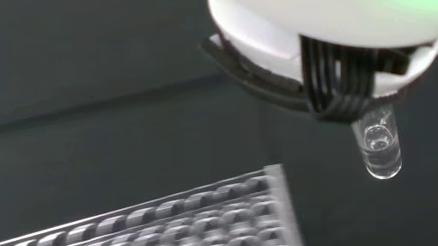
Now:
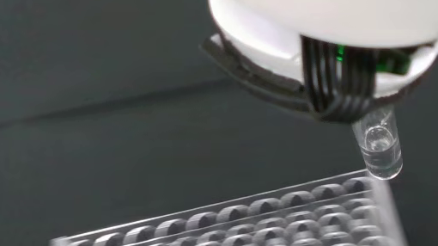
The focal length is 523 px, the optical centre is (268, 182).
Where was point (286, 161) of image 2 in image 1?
[197, 165]
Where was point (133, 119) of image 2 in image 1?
[50, 132]
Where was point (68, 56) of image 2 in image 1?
out of view
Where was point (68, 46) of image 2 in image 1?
out of view
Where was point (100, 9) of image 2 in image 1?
[15, 28]
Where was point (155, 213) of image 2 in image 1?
[72, 221]
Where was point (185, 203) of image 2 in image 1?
[102, 209]
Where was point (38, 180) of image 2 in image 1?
out of view
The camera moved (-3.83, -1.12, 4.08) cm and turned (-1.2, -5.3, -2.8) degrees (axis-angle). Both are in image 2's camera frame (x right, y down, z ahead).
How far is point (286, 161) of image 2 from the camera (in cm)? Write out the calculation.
In image 1: (197, 165)
Lens distortion: small
With the camera's turn undone = (197, 165) rotated by (1.2, 5.3, 2.8) degrees = (247, 152)
Shift in x = 247 - 286 = -39 px
Pixels from centre = 247 - 268 = -21 px
Depth = (focal length * move right - pixels from centre * move ahead) / shift = (523 * (-3.83) - (-21) * 4.08) / (-39) = (-2003.09 - (-85.68)) / (-39) = -1917.41 / (-39) = 49.2 cm
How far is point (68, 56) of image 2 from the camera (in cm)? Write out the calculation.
In image 1: out of view, so can't triangulate
Depth by eye ≈ 60.8 cm
